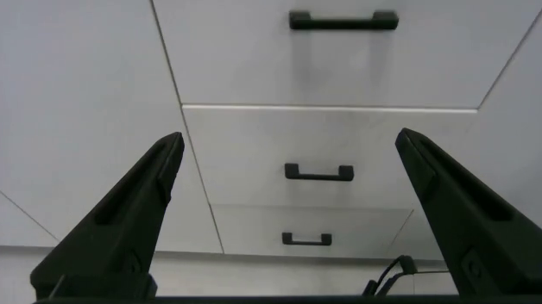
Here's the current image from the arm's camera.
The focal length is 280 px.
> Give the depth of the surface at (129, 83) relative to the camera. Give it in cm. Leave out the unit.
34.0
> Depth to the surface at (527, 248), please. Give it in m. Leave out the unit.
0.069
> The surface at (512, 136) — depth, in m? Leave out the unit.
0.378
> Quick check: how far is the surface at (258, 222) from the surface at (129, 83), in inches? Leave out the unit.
13.0
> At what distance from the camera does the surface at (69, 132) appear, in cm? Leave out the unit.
39.7
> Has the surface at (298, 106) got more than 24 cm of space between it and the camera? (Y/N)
Y
